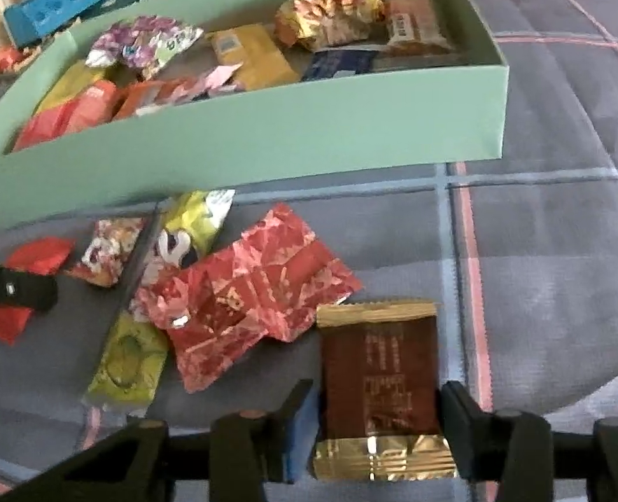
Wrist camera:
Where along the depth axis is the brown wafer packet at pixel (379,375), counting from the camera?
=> ~13.9 cm
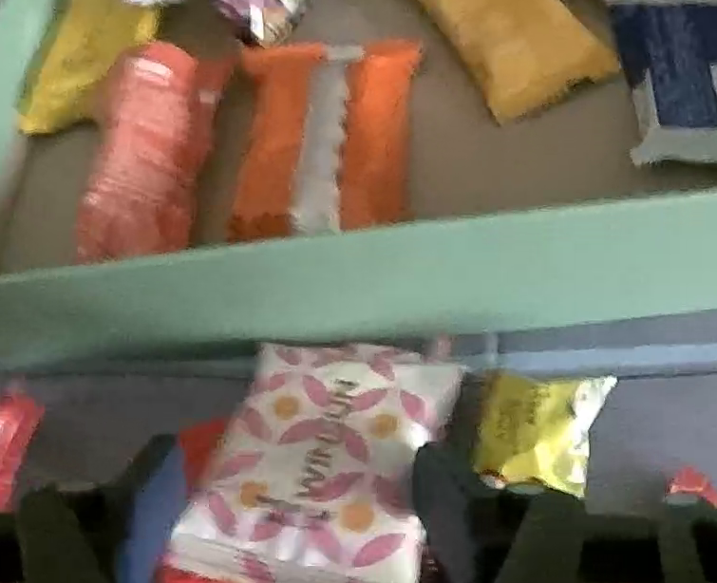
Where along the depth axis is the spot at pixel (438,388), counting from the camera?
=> ~18.1 cm
